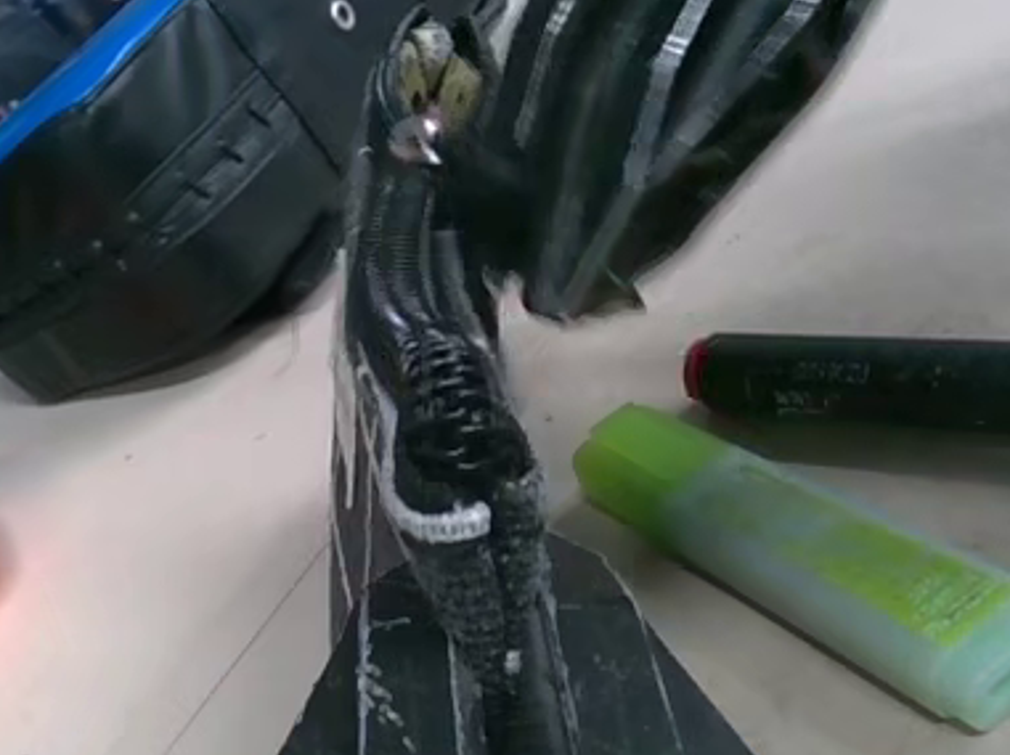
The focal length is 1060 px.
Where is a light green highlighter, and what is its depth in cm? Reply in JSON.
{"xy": [966, 637], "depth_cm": 15.8}
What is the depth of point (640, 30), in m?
0.094
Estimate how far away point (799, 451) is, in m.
0.227
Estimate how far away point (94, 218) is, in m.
0.390
